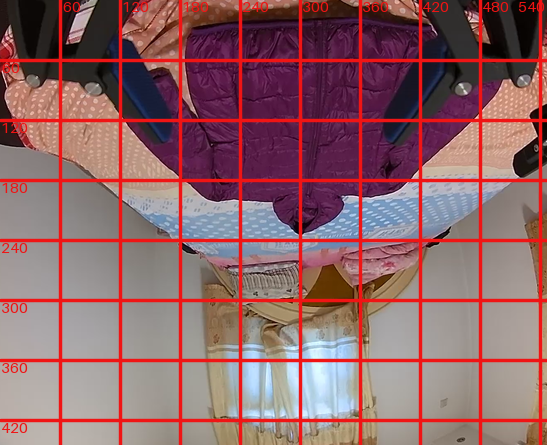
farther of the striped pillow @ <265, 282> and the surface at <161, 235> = surface at <161, 235>
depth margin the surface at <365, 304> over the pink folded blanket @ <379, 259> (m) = 0.3
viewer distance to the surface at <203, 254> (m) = 1.6
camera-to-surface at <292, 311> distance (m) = 2.0
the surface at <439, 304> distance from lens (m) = 1.9
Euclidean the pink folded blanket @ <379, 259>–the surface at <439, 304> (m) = 1.0
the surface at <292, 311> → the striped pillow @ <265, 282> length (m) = 0.4
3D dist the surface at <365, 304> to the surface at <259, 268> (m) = 0.9
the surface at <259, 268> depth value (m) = 1.8
